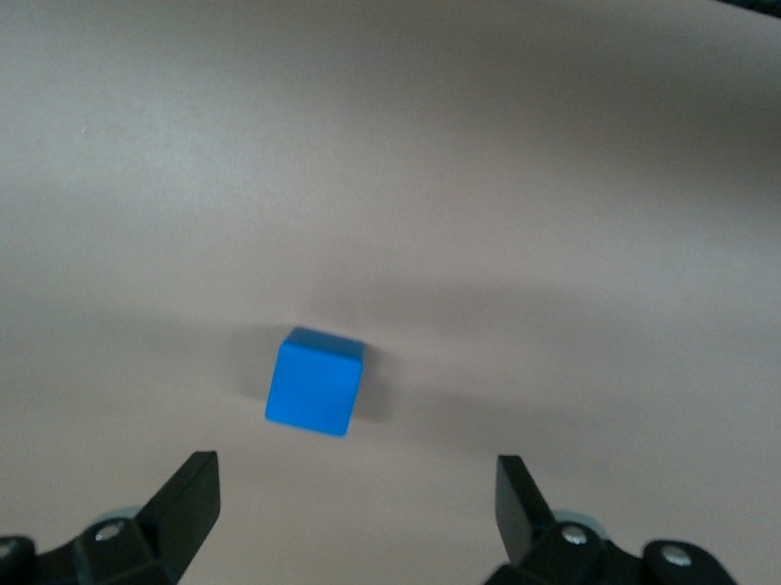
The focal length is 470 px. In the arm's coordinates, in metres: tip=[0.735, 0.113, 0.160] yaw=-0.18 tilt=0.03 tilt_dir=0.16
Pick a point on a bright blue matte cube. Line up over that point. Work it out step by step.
Bright blue matte cube: pixel (319, 368)
Where the gripper would land: (369, 354)
Offset right in the image ≈ -0.029 m
Offset up in the image ≈ 0.003 m
Image right, in the arm's axes = (cos(yaw), sin(yaw)) = (cos(-0.18), sin(-0.18)) = (0.984, -0.179)
Image up, in the arm's axes = (-sin(yaw), cos(yaw)) = (0.179, 0.984)
Move = offset right × image right + offset up × image up = -0.029 × (0.984, -0.179) + 0.003 × (0.179, 0.984) = (-0.028, 0.008) m
New position = tip + move = (0.735, 0.113) + (-0.028, 0.008) = (0.707, 0.121) m
Length of the move = √((-0.028)² + 0.008²) = 0.029 m
Lined up before the move (within 0.02 m)? 0.029 ≥ 0.02, so no
